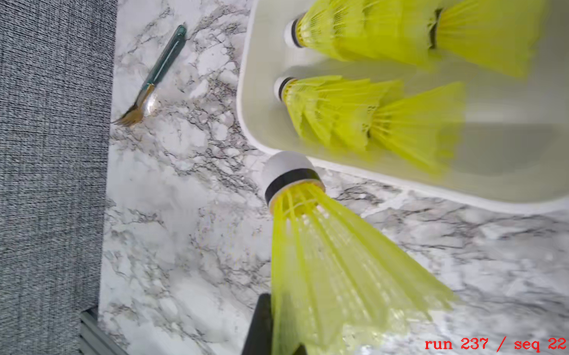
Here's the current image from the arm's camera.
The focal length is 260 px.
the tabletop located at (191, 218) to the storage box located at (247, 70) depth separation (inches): 5.3
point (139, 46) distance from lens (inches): 16.8
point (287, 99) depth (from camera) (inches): 10.0
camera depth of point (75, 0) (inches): 17.8
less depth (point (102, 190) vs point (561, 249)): point (561, 249)
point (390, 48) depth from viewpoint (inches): 7.8
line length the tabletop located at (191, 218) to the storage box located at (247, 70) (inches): 8.8
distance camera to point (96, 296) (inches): 22.1
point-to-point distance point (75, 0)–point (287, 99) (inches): 20.0
